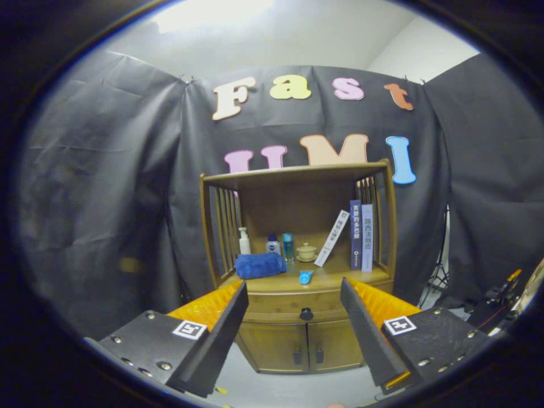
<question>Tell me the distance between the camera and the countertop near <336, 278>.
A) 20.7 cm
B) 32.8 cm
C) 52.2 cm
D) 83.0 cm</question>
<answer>C</answer>
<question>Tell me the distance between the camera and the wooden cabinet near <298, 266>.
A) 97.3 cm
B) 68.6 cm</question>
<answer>B</answer>
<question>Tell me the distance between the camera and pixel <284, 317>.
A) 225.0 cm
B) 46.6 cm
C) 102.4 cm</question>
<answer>B</answer>
